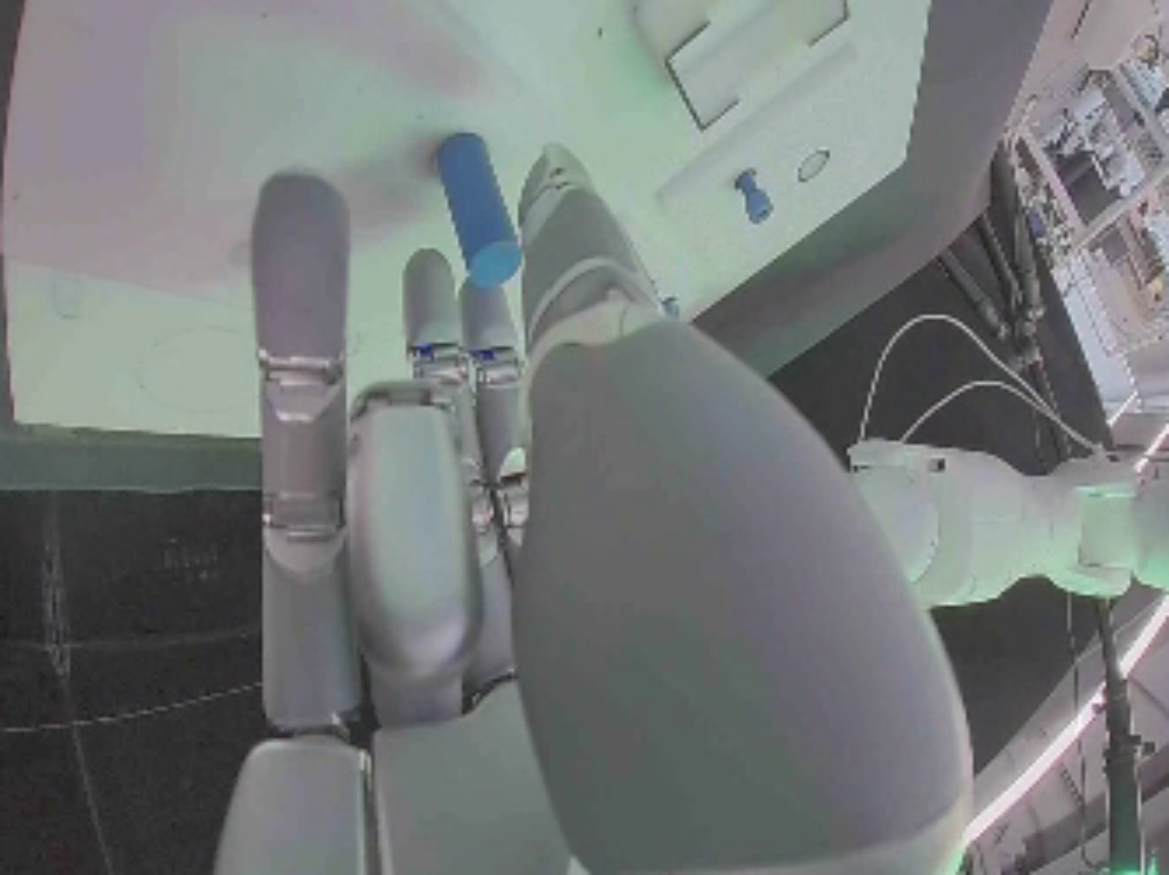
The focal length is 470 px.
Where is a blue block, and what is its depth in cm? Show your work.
Location: (484, 232)
Edge pixels: (458, 134), (500, 282)
Apparent size = sqrt((500 - 458)^2 + (282 - 134)^2) = 154 px
Actual size: about 4.4 cm
Depth = focal length * actual size / apparent size = 470 * 4.4 / 154 = 13.4 cm
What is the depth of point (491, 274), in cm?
13.2
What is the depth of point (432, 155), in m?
0.147
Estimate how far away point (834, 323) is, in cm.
64.1
